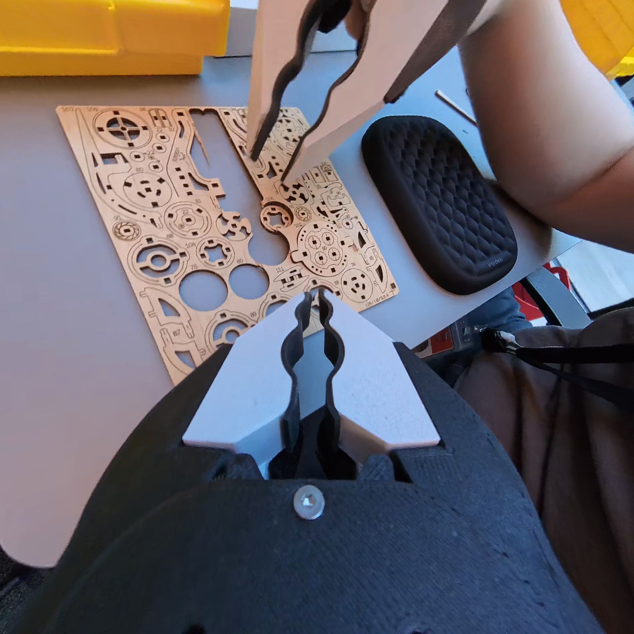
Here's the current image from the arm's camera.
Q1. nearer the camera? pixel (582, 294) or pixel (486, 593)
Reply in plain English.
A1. Looking at pixel (582, 294) and pixel (486, 593), what sits nearer the lens is pixel (486, 593).

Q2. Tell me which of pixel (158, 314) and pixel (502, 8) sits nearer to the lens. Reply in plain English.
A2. Comparing pixel (158, 314) with pixel (502, 8), the nearer to the camera is pixel (158, 314).

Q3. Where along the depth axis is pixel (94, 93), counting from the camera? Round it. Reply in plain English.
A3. The camera sees pixel (94, 93) at a depth of 7 inches.

